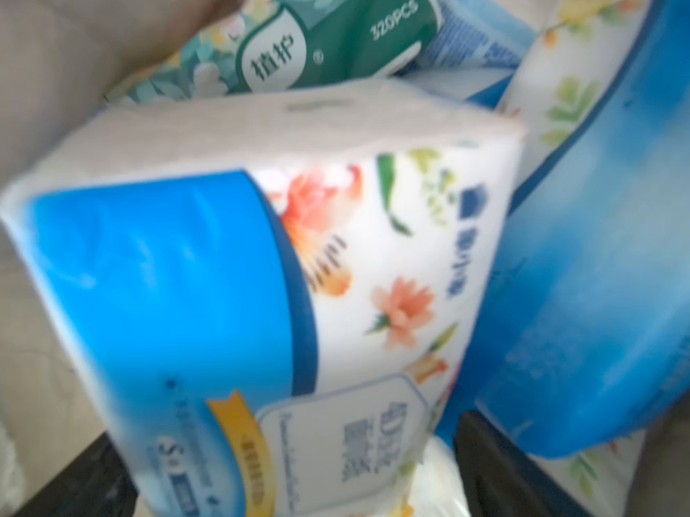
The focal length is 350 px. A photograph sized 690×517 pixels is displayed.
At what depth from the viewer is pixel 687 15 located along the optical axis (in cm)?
7.6

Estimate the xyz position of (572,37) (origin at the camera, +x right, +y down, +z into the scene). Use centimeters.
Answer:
(5.5, -5.1, 9.1)

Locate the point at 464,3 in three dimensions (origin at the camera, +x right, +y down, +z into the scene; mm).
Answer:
(48, -97, 144)

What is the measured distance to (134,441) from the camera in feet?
0.21

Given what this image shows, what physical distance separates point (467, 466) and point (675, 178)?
0.259 feet

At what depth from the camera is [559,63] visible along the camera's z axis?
0.09m

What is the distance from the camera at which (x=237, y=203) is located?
0.156ft

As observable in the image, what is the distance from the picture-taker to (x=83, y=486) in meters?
0.07

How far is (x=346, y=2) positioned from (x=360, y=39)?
1.2 cm

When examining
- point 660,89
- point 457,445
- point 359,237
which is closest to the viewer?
point 359,237

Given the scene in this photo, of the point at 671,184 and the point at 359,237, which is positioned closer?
the point at 359,237

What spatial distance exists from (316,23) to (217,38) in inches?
1.36

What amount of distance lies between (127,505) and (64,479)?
23 millimetres

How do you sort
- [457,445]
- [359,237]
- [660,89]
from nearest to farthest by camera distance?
[359,237]
[660,89]
[457,445]

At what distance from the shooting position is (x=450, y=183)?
56 mm

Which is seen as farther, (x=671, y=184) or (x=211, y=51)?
(x=211, y=51)

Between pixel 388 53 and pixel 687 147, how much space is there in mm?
90

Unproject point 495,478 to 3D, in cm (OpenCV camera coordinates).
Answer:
(3.3, 4.6, 8.8)

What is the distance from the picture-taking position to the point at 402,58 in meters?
0.14

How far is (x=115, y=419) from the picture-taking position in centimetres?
5.9

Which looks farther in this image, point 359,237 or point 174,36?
point 174,36

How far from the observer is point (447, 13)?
144 mm

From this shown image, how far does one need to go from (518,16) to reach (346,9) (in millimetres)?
75
